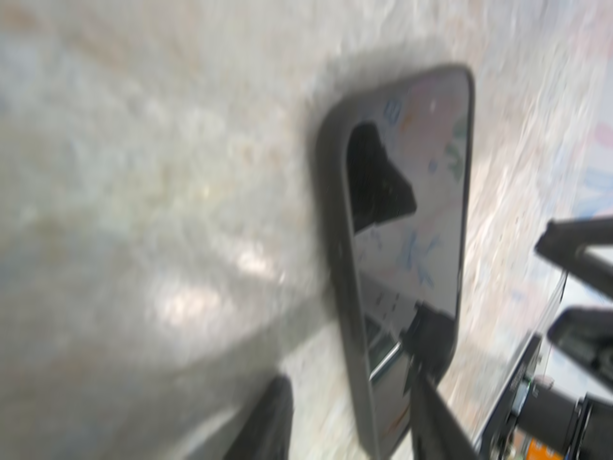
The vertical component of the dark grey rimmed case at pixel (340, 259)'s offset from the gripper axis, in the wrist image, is 32 millimetres up.
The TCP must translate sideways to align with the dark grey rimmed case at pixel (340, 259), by 2 millimetres to the left.
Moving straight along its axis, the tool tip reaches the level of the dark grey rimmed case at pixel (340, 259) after 17 millimetres.
